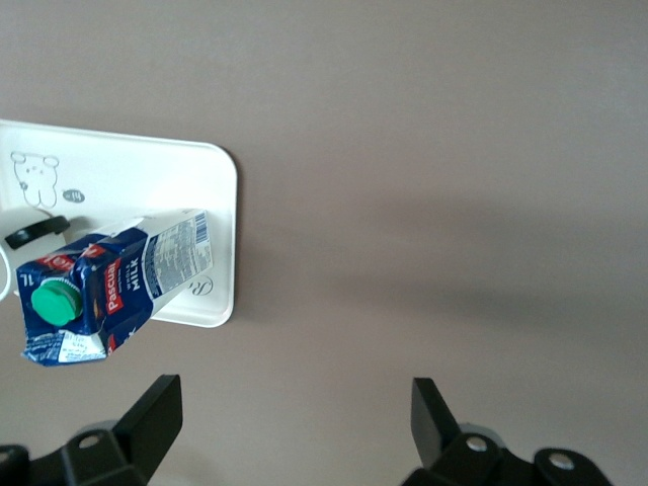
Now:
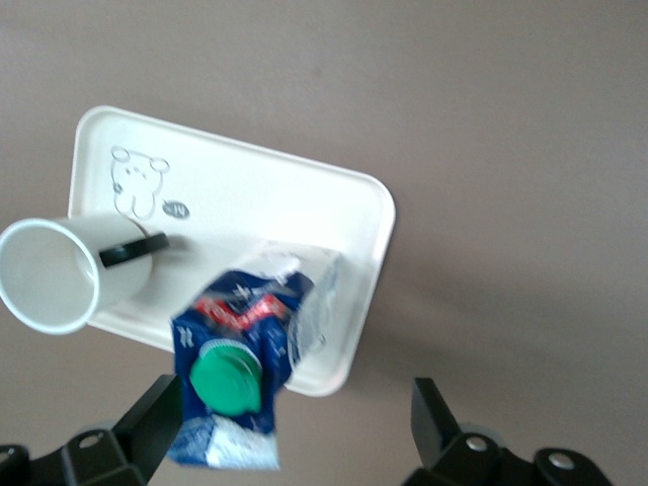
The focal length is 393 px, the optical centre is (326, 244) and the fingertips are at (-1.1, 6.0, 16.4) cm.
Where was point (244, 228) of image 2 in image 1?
[129, 202]
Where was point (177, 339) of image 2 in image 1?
[21, 282]
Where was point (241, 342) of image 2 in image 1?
[63, 277]
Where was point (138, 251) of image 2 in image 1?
[38, 232]
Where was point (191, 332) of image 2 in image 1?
[31, 276]
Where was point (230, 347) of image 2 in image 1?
[52, 281]
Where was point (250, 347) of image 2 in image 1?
[69, 279]
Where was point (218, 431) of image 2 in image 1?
[64, 340]
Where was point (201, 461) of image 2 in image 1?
[55, 360]
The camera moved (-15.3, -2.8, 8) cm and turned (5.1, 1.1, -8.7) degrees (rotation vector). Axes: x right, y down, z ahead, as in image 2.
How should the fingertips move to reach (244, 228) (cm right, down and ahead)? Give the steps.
In image 1: (129, 202)
Lens distortion: small
With the camera's turn undone = (129, 202) rotated by (-5.1, -1.1, 8.7) degrees = (127, 207)
Disparity in x = 127 - 244 = -117 px
Pixels from centre = 127 - 326 = -199 px
Depth = (focal length × move right - pixels from centre × move ahead) / disparity = (393 × (-15.3) - (-199) × 8) / (-117) = (-6012.9 - (-1592)) / (-117) = -4420.9 / (-117) = 37.8 cm
Right of the camera = (x - centre x) × depth / focal length = (244 - 326) × 37.8 / 393 = -7.9 cm
Down from the camera = (y - centre y) × depth / focal length = (228 - 244) × 37.8 / 393 = -1.5 cm
Offset = (right, down, depth) - fingertips = (-7.9, -1.5, 37.8) - (-1.1, 6.0, 16.4) = (-6.8, -7.5, 21.4) cm
Is that point where the fingertips would close? no
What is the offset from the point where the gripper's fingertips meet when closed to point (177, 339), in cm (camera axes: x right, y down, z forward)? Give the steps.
In image 1: (21, 282)
Lens distortion: small
With the camera's turn undone = (21, 282) rotated by (-5.1, -1.1, 8.7) degrees = (1, 270)
Disparity in x = 1 - 177 = -176 px
Pixels from centre = 1 - 326 = -325 px
Depth = (focal length × move right - pixels from centre × move ahead) / disparity = (393 × (-15.3) - (-325) × 8) / (-176) = (-6012.9 - (-2600)) / (-176) = -3412.9 / (-176) = 19.4 cm
Right of the camera = (x - centre x) × depth / focal length = (177 - 326) × 19.4 / 393 = -7.4 cm
Down from the camera = (y - centre y) × depth / focal length = (339 - 244) × 19.4 / 393 = 4.7 cm
Offset = (right, down, depth) - fingertips = (-7.4, 4.7, 19.4) - (-1.1, 6.0, 16.4) = (-6.3, -1.3, 3.0) cm
Is that point where the fingertips would close? no
